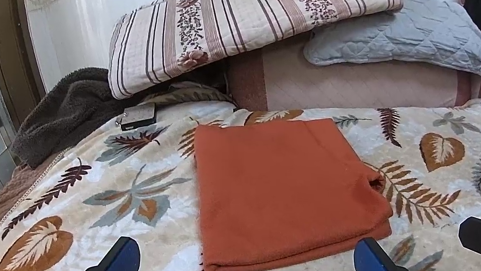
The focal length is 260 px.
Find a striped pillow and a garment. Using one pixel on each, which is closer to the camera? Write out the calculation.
Striped pillow: pixel (255, 8), depth ≈ 47.0 cm
Garment: pixel (285, 191), depth ≈ 31.9 cm
Compare the depths: 31.9 < 47.0
Closer to the camera: garment
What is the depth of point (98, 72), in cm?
58.4
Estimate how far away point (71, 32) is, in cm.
81.3
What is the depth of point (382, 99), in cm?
62.6
